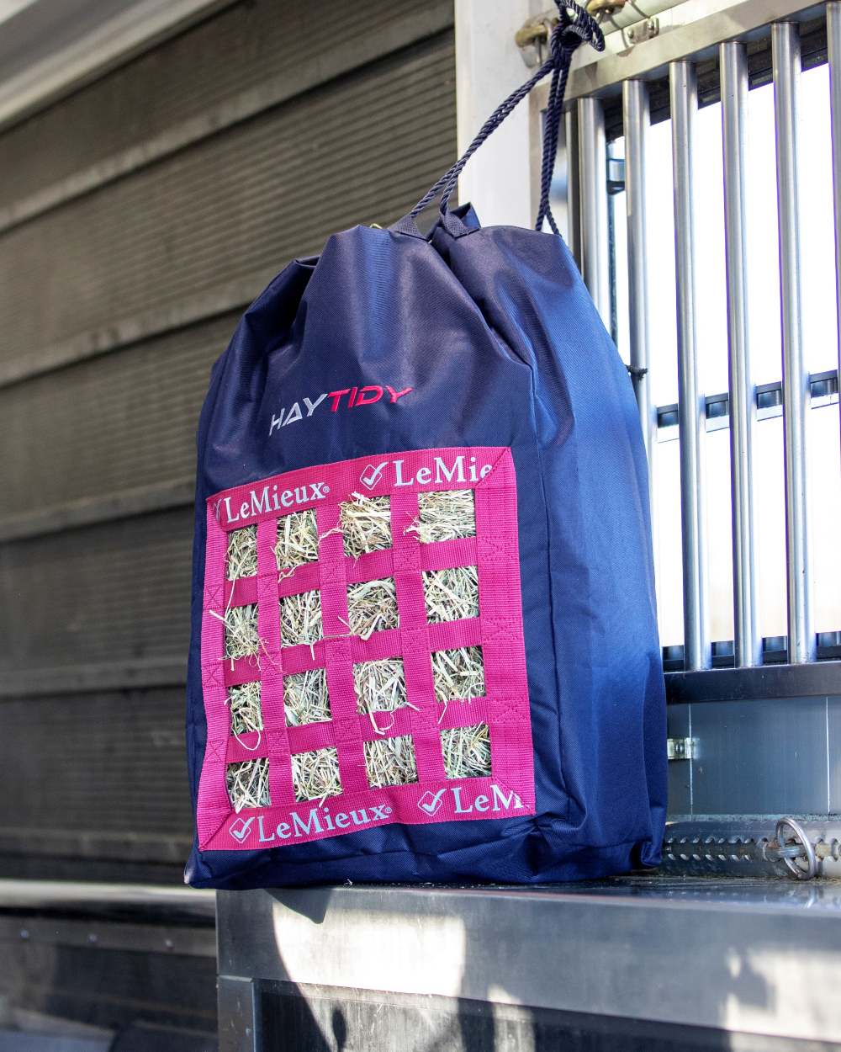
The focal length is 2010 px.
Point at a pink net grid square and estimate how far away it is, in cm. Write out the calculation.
Location: (370, 648)
Edges: (314, 837), (427, 449)
Size in pixels = sqrt((427 - 314)^2 + (837 - 449)^2) = 404 px
True size ≈ 43.3 cm
Distance = focal length * true size / size in pixels = 2010 * 43.3 / 404 = 215.4 cm
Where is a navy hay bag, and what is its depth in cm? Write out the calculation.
Location: (425, 567)
Edges: (407, 876), (571, 5)
Size in pixels = sqrt((571 - 407)^2 + (876 - 5)^2) = 886 px
True size ≈ 96.5 cm
Distance = focal length * true size / size in pixels = 2010 * 96.5 / 886 = 218.9 cm
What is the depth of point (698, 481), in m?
2.622
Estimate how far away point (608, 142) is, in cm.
285.9
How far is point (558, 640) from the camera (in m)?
2.131
